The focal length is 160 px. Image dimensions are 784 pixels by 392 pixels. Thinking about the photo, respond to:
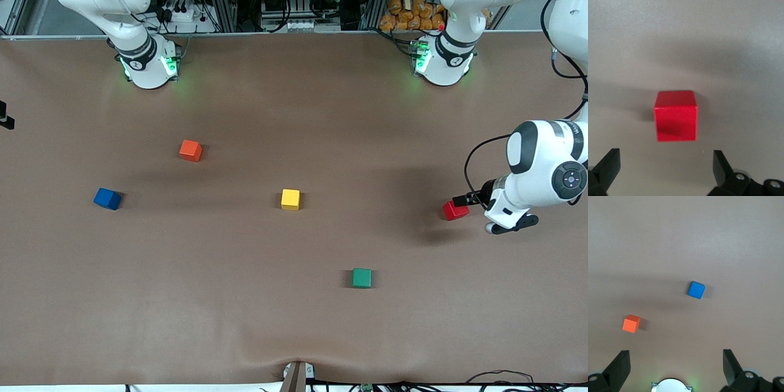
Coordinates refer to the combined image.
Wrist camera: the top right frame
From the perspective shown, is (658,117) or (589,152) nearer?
(658,117)

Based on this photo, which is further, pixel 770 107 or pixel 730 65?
pixel 770 107

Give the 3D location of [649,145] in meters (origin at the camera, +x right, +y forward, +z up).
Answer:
(-0.061, 0.258, -0.079)

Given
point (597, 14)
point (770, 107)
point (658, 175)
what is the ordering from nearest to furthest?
point (597, 14), point (770, 107), point (658, 175)

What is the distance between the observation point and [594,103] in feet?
0.733

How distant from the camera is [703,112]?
23.8cm

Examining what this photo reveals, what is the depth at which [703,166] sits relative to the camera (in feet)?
0.925

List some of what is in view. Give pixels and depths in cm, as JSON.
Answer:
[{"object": "red block", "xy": [675, 116], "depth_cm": 18.3}]

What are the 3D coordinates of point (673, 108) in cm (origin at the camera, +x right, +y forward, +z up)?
(-1.4, 17.9, -1.2)

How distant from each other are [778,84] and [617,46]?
8.73 inches

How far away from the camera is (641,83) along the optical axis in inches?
8.47

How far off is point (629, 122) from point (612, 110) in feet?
0.101

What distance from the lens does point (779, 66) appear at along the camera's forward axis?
0.708ft

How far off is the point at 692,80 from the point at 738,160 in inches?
6.64

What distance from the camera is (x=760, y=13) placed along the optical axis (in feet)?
0.619

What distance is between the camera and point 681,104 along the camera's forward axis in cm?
18.3

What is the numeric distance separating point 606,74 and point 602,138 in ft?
0.363

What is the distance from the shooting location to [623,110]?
23.0 cm
